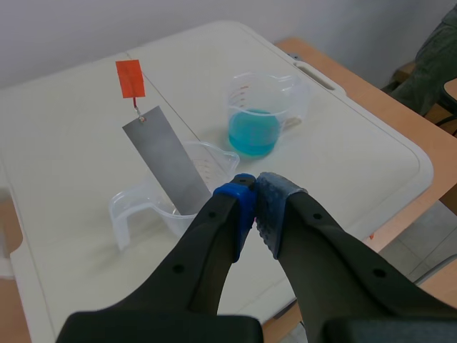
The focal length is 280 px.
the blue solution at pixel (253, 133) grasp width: 7.0 cm
